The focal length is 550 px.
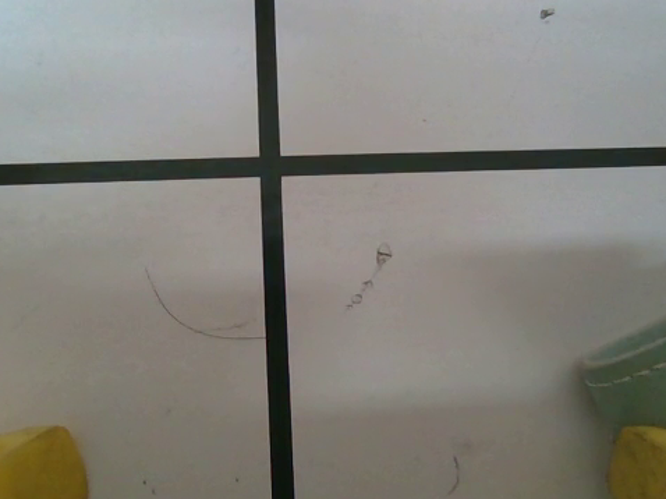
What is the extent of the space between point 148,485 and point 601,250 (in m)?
0.094

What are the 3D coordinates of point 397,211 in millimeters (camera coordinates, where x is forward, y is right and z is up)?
(105, 12, 7)

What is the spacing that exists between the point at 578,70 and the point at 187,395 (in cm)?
9.9

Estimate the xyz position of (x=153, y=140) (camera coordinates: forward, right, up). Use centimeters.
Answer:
(10.3, -3.4, 2.0)

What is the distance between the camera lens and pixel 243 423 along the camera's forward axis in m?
0.096

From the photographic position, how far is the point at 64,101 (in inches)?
4.06

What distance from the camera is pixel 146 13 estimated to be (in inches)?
4.23

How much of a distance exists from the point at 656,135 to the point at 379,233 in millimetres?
61

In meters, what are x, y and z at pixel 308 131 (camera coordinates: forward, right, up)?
(0.106, -0.005, 0.023)

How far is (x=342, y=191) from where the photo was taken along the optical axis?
0.104 m

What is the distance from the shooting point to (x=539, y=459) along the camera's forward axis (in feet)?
0.325

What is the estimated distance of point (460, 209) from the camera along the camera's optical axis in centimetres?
10.6

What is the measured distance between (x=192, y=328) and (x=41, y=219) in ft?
0.112

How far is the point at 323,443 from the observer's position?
9.7 centimetres

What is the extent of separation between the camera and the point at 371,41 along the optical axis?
0.110m

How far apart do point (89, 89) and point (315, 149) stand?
0.145ft

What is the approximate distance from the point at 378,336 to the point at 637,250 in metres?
0.054

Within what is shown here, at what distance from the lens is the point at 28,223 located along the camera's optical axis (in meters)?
0.099
